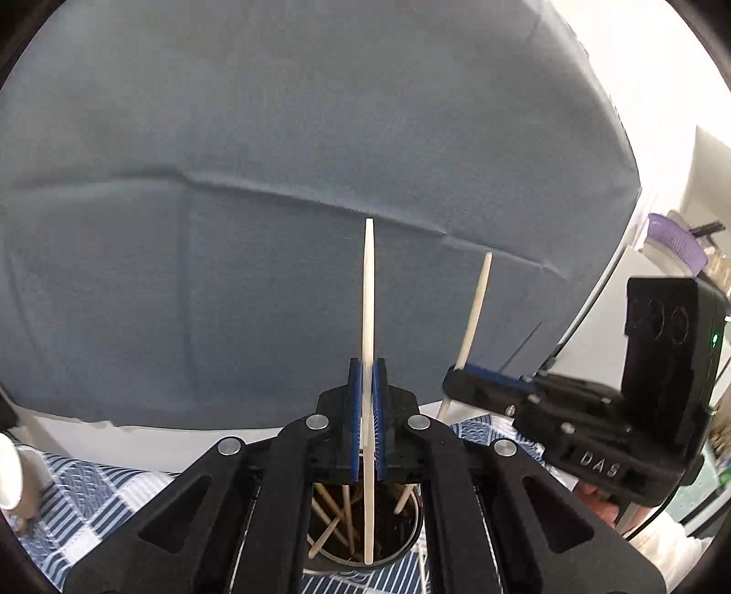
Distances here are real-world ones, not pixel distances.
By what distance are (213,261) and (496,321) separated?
36.9 cm

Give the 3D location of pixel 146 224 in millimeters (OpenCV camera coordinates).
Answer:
(-142, -47, 138)

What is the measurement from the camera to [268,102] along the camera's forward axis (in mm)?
129

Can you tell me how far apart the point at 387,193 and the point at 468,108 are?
10.0cm

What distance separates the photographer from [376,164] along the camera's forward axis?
18.0 centimetres

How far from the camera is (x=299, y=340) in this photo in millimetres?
253

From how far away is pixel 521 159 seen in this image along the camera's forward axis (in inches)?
8.68

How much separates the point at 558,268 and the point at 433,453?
0.434 m

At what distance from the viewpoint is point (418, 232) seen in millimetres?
229

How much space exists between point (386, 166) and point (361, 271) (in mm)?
88

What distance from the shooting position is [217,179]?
14.5cm

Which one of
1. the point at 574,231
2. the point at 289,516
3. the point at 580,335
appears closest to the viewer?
the point at 289,516

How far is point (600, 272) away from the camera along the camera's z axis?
1.614 feet

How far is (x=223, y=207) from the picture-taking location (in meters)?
0.157

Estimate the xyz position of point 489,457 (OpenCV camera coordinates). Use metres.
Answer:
(0.033, 0.042, 0.061)

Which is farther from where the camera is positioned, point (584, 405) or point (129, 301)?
point (129, 301)

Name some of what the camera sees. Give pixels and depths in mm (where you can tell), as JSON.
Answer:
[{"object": "dark metal cup", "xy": [415, 537]}, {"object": "pale wooden chopstick", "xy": [369, 297], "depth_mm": 131}]

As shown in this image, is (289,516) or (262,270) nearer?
(289,516)
